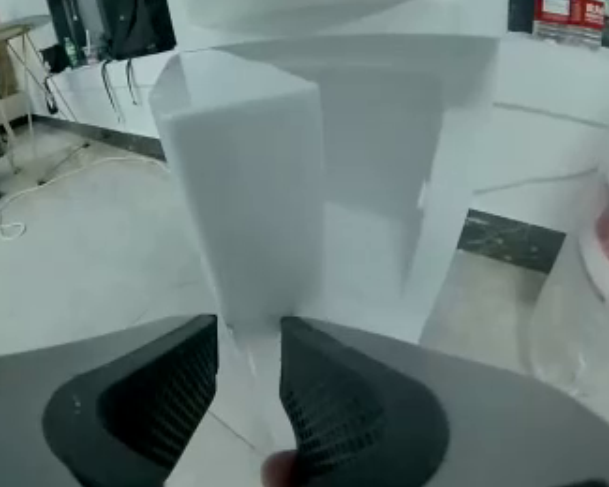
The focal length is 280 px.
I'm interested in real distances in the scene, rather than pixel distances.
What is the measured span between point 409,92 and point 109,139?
1.383 m

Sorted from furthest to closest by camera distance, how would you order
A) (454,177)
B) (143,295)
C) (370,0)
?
(143,295) → (454,177) → (370,0)

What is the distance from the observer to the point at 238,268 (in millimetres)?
107

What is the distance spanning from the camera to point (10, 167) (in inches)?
39.96

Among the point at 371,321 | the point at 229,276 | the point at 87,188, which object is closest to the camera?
the point at 229,276

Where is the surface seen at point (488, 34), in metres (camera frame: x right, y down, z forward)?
(0.119, -0.117, 0.132)

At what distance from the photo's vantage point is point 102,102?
0.916 meters

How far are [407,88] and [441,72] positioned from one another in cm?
2.9

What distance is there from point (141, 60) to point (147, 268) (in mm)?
667

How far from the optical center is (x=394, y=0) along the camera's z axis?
0.453 feet

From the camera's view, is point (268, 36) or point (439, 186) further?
point (439, 186)

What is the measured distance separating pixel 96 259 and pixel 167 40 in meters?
0.784

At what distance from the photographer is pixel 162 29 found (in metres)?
0.712

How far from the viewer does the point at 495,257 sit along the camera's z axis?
1.744ft

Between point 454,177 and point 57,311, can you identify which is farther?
point 57,311

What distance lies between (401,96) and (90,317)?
59.8 centimetres

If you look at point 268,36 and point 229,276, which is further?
point 268,36

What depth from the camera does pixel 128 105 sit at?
2.725 ft

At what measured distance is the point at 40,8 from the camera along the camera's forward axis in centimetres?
102.6

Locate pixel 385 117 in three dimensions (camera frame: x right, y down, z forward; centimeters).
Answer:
(7.2, -10.4, 22.7)

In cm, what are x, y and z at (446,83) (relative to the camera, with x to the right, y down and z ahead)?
(11.3, -11.4, 18.7)

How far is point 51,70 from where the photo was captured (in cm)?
122.4

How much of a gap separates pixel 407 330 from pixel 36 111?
10.461 ft
